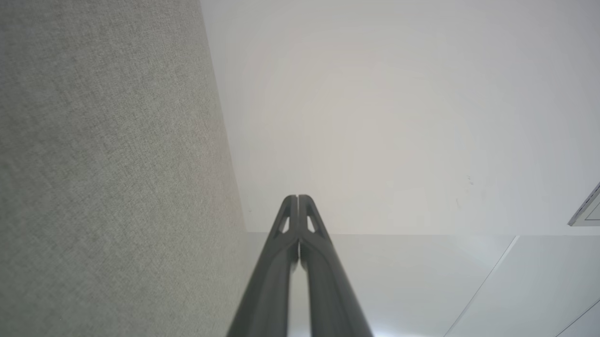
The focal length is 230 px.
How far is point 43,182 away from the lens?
117mm

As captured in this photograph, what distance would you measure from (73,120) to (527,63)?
68.8 centimetres

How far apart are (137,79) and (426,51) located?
1.589 ft

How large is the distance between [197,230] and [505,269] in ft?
2.96

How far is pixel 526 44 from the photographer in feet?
1.43

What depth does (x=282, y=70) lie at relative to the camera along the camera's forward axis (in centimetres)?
48.8

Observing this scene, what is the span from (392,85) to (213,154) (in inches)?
14.83

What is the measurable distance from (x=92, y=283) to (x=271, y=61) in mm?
455

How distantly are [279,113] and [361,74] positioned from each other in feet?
0.62

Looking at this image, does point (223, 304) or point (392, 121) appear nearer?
point (223, 304)

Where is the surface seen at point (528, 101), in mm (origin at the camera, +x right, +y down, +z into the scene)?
(480, -142, 472)

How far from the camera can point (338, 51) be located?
468mm

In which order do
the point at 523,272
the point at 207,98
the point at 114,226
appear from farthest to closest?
the point at 523,272 → the point at 207,98 → the point at 114,226

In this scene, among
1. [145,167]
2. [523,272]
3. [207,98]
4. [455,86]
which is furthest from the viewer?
[523,272]

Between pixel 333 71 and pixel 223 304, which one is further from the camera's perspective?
pixel 333 71

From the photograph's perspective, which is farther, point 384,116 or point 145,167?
point 384,116

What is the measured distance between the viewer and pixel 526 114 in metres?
0.48

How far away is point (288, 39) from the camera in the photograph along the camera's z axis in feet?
1.52

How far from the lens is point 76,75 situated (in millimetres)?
137

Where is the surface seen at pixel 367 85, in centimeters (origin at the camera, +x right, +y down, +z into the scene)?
(13.9, -17.1, 48.9)

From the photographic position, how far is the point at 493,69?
1.498 feet

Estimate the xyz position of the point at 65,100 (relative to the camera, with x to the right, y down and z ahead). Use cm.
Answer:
(-13.4, -3.9, 13.0)

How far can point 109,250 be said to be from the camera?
15.5cm
